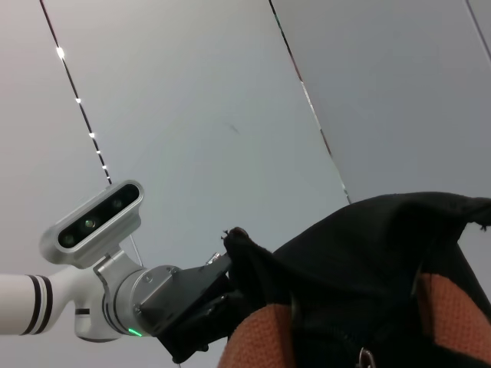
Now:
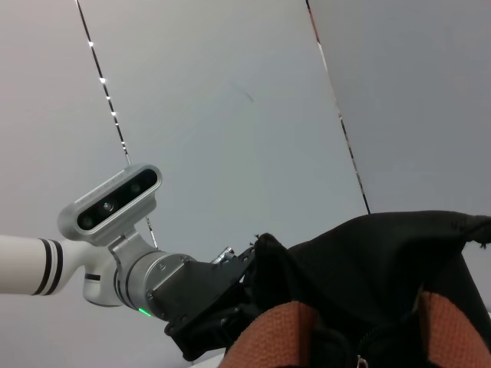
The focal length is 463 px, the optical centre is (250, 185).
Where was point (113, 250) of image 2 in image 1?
[98, 271]
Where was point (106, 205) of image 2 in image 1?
[87, 222]
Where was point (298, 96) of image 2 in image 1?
[281, 124]
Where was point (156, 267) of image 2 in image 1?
[142, 280]
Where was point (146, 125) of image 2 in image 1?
[132, 162]
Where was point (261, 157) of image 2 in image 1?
[250, 186]
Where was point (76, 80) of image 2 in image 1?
[60, 123]
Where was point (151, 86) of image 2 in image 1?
[135, 123]
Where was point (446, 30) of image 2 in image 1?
[418, 44]
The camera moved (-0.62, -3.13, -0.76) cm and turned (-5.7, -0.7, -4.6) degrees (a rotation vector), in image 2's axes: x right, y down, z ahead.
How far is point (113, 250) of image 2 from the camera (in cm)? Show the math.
In image 1: (98, 271)
Lens distortion: small
With the camera's turn undone = (98, 271) rotated by (5.7, 0.7, 4.6) degrees = (102, 212)
Parallax in y = 212 - 250 = -38 px
Pixels from centre = 212 - 185 = 27 px
Depth = (focal length × move down - pixels from centre × move ahead) / parallax = (463 × (-3.13) - 27 × (-0.76)) / (-38) = (-1449.19 - (-20.52)) / (-38) = -1428.67 / (-38) = 37.6 cm
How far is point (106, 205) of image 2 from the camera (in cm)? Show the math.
In image 1: (87, 222)
Lens distortion: small
With the camera's turn undone = (87, 222) rotated by (5.7, 0.7, 4.6) degrees = (93, 163)
Parallax in y = 163 - 205 = -42 px
Pixels from centre = 163 - 185 = -22 px
Depth = (focal length × move down - pixels from centre × move ahead) / parallax = (463 × (-3.13) - (-22) × (-0.76)) / (-42) = (-1449.19 - 16.72) / (-42) = -1465.91 / (-42) = 34.9 cm
